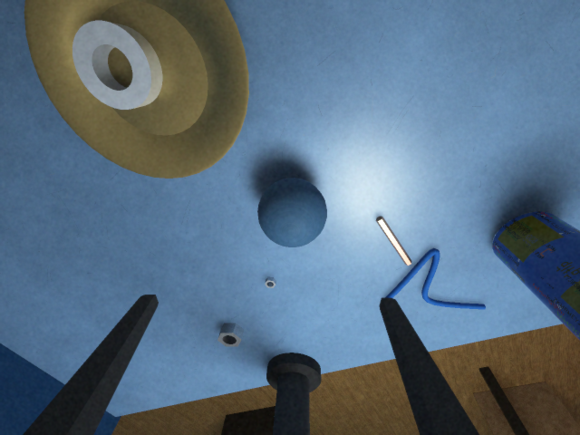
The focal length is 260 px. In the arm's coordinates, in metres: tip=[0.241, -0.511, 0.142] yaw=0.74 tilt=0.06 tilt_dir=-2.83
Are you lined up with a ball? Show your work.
Ball: at (292, 212)
Spot straight below the gripper: (285, 201)
Offset right in the picture ≈ 0.006 m
Offset up in the picture ≈ -0.007 m
Picture right, in the arm's axes = (cos(yaw), sin(yaw)) = (cos(0.74), sin(0.74)) = (0.738, 0.674)
Picture up, in the arm's axes = (-sin(yaw), cos(yaw)) = (-0.674, 0.738)
Move = offset right × picture right + offset up × picture up = 0.006 × (0.738, 0.674) + (-0.007) × (-0.674, 0.738) = (0.009, -0.001) m
Target = tip + move = (0.241, -0.511) + (0.009, -0.001) = (0.250, -0.512) m
Length of the move = √(0.009² + (-0.001)²) = 0.009 m
Lined up (within 0.02 m)? 0.009 < 0.02, so yes
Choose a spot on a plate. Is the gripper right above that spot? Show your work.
Plate: at (187, 94)
Spot straight below the gripper: (285, 201)
Offset right in the picture ≈ -0.093 m
Offset up in the picture ≈ 0.075 m
Picture right, in the arm's axes = (cos(yaw), sin(yaw)) = (cos(0.74), sin(0.74)) = (0.738, 0.674)
Picture up, in the arm's axes = (-sin(yaw), cos(yaw)) = (-0.674, 0.738)
Move = offset right × picture right + offset up × picture up = -0.093 × (0.738, 0.674) + 0.075 × (-0.674, 0.738) = (-0.119, -0.007) m
Target = tip + move = (0.241, -0.511) + (-0.119, -0.007) = (0.122, -0.518) m
Length of the move = √((-0.119)² + (-0.007)²) = 0.119 m
Lined up (within 0.02 m)? 0.119 ≥ 0.02, so no
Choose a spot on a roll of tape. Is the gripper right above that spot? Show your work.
Roll of tape: at (98, 70)
Spot straight below the gripper: (285, 201)
Offset right in the picture ≈ -0.158 m
Offset up in the picture ≈ 0.094 m
Picture right, in the arm's axes = (cos(yaw), sin(yaw)) = (cos(0.74), sin(0.74)) = (0.738, 0.674)
Picture up, in the arm's axes = (-sin(yaw), cos(yaw)) = (-0.674, 0.738)
Move = offset right × picture right + offset up × picture up = -0.158 × (0.738, 0.674) + 0.094 × (-0.674, 0.738) = (-0.180, -0.037) m
Target = tip + move = (0.241, -0.511) + (-0.180, -0.037) = (0.061, -0.548) m
Length of the move = √((-0.180)² + (-0.037)²) = 0.184 m
Lined up (within 0.02 m)? 0.184 ≥ 0.02, so no
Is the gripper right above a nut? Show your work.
Nut: at (268, 284)
Spot straight below the gripper: (285, 201)
Offset right in the picture ≈ -0.025 m
Offset up in the picture ≈ -0.149 m
Picture right, in the arm's axes = (cos(yaw), sin(yaw)) = (cos(0.74), sin(0.74)) = (0.738, 0.674)
Picture up, in the arm's axes = (-sin(yaw), cos(yaw)) = (-0.674, 0.738)
Move = offset right × picture right + offset up × picture up = -0.025 × (0.738, 0.674) + (-0.149) × (-0.674, 0.738) = (0.082, -0.127) m
Target = tip + move = (0.241, -0.511) + (0.082, -0.127) = (0.323, -0.638) m
Length of the move = √(0.082² + (-0.127)²) = 0.151 m
Lined up (within 0.02 m)? 0.151 ≥ 0.02, so no
